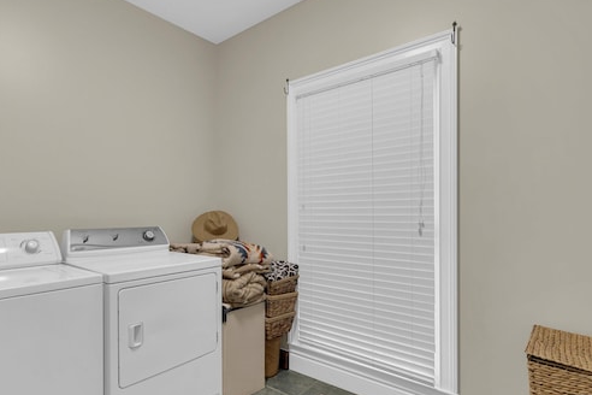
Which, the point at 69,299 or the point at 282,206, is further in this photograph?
the point at 282,206

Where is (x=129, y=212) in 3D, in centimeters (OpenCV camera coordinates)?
(-121, 11, 234)

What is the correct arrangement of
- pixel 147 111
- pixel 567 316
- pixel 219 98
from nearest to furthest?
pixel 567 316, pixel 147 111, pixel 219 98

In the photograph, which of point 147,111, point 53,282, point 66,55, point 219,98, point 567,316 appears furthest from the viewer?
point 219,98

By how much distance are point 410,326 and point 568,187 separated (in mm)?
1003

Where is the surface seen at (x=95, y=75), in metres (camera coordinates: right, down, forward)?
(-1.34, -0.81, 2.21)

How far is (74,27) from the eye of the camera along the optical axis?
212cm

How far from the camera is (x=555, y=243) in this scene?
64.6 inches

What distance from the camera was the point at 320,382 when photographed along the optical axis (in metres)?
2.24

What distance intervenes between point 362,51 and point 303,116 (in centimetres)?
54

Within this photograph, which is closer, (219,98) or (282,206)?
(282,206)

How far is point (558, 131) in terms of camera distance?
165cm

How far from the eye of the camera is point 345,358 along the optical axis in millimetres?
2183

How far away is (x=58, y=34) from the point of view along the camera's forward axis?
2038 mm

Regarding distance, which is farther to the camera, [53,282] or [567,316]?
[567,316]

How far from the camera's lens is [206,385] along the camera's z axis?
1803mm

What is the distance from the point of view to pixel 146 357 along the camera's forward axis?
1.52 metres

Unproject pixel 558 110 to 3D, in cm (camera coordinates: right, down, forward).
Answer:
(114, -37, 166)

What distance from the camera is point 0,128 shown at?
5.77ft

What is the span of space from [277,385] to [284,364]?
252 mm

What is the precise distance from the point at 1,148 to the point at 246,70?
178 cm

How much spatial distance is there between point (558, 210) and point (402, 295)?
32.8 inches

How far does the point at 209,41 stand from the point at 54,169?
1728mm
